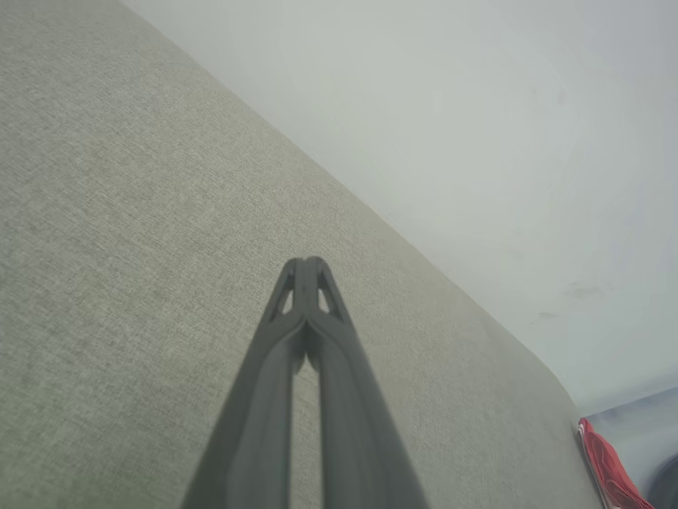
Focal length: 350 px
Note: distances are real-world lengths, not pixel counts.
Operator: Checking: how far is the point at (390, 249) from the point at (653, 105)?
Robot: 53.4 centimetres
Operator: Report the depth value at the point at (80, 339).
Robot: 14.9 centimetres
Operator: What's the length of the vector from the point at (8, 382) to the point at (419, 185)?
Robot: 65.2 centimetres
